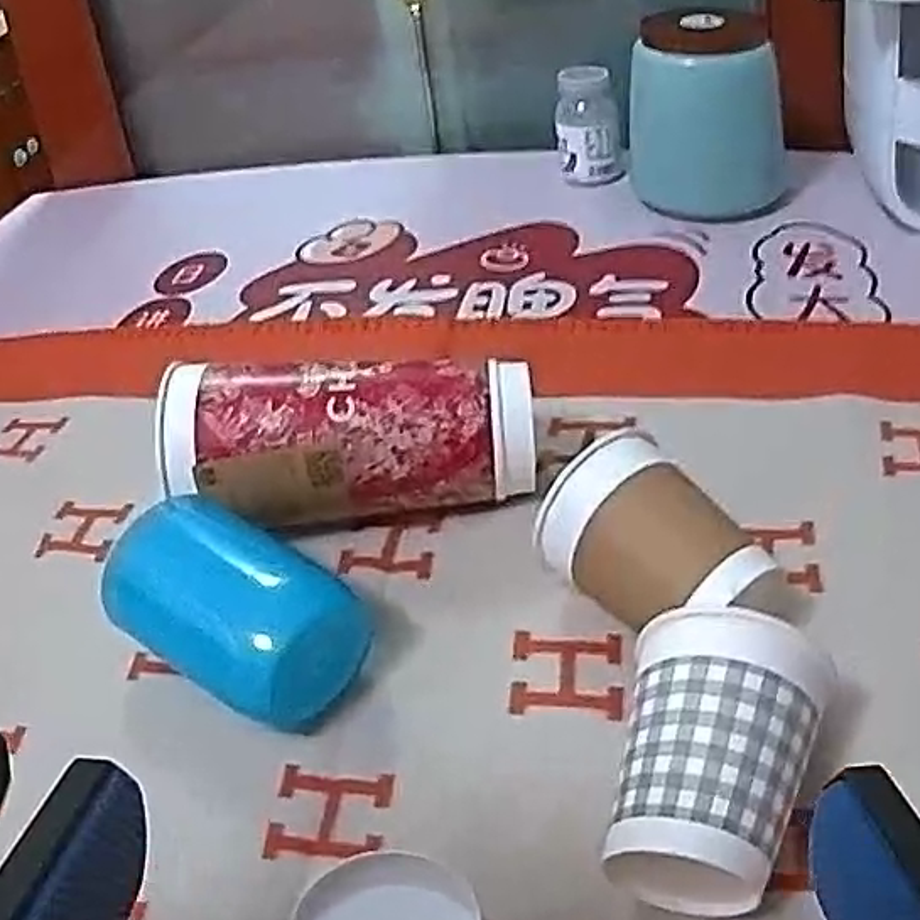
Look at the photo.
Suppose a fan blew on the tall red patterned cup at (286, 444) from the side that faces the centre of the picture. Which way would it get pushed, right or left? Left.
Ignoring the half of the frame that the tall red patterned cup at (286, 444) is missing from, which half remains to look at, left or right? Left.
